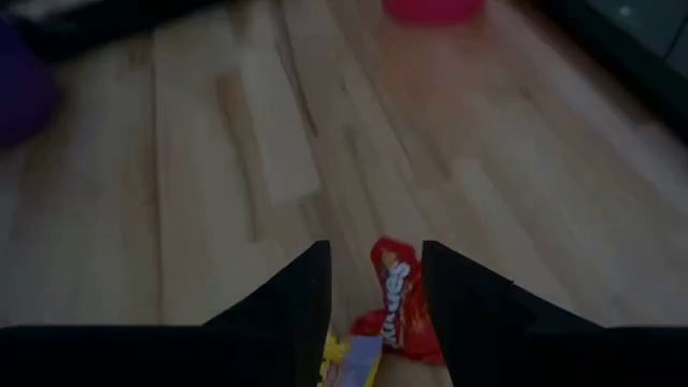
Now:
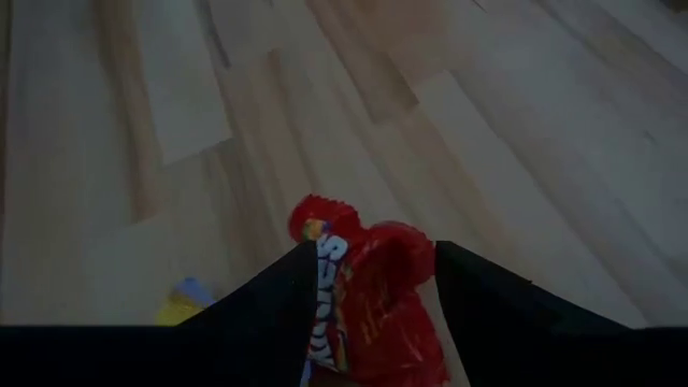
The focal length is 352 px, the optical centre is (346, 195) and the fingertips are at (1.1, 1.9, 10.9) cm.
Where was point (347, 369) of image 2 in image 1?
[403, 346]
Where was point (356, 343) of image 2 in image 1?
[409, 330]
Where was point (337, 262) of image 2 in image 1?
[403, 279]
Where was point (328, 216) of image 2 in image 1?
[398, 250]
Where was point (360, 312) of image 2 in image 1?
[412, 311]
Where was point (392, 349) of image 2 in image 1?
[428, 338]
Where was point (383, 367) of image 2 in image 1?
[423, 348]
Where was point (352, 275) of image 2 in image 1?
[411, 288]
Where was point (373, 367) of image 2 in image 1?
[417, 347]
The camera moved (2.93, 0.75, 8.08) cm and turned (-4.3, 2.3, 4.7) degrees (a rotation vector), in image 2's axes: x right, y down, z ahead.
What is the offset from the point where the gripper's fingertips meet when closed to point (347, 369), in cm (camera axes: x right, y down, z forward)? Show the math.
Match in image 1: (403, 346)
Lens distortion: small
With the camera's turn undone = (403, 346) rotated by (4.3, -2.3, -4.7) degrees = (398, 310)
Parallax in y = 310 − 369 = -59 px
Pixels from centre = 310 − 195 = 115 px
Depth = (focal length × move down − pixels from centre × move ahead) ÷ parallax = (352 × 0.75 − 115 × 8.08) ÷ (-59) = (264 − 929.2) ÷ (-59) = -665.2 ÷ (-59) = 11.3 cm
Right of the camera = (x − centre x) × depth ÷ focal length = (347 − 346) × 11.3 ÷ 352 = 0.0 cm
Down from the camera = (y − centre y) × depth ÷ focal length = (369 − 195) × 11.3 ÷ 352 = 5.6 cm
From the fingertips = (right, down, depth) − fingertips = (0.0, 5.6, 11.3) − (1.1, 1.9, 10.9) = (-1.1, 3.7, 0.4) cm
Between the fingers? no
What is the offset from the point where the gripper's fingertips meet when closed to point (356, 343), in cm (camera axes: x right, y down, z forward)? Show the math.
Match in image 1: (409, 330)
Lens distortion: small
With the camera's turn undone = (409, 330) rotated by (4.3, -2.3, -4.7) degrees = (403, 295)
Parallax in y = 295 − 343 = -48 px
Pixels from centre = 295 − 195 = 100 px
Depth = (focal length × move down − pixels from centre × move ahead) ÷ parallax = (352 × 0.75 − 100 × 8.08) ÷ (-48) = (264 − 808) ÷ (-48) = -544 ÷ (-48) = 11.3 cm
Right of the camera = (x − centre x) × depth ÷ focal length = (356 − 346) × 11.3 ÷ 352 = 0.3 cm
Down from the camera = (y − centre y) × depth ÷ focal length = (343 − 195) × 11.3 ÷ 352 = 4.8 cm
From the fingertips = (right, down, depth) − fingertips = (0.3, 4.8, 11.3) − (1.1, 1.9, 10.9) = (-0.8, 2.9, 0.4) cm
Between the fingers? no
